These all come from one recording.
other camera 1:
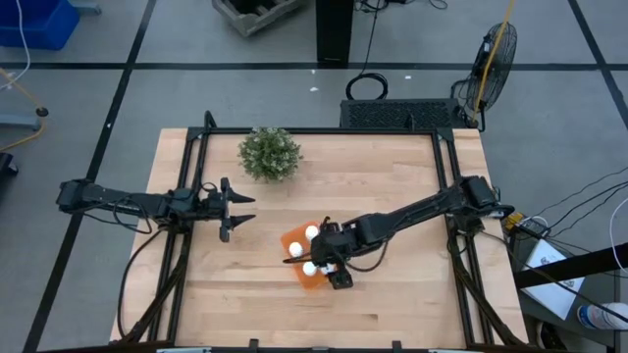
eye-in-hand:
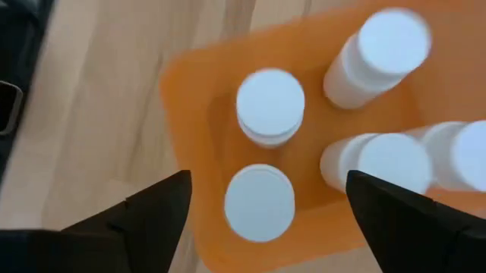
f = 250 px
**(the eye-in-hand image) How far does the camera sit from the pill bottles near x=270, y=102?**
4.8in

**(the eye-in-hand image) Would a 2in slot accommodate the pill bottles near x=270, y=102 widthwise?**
yep

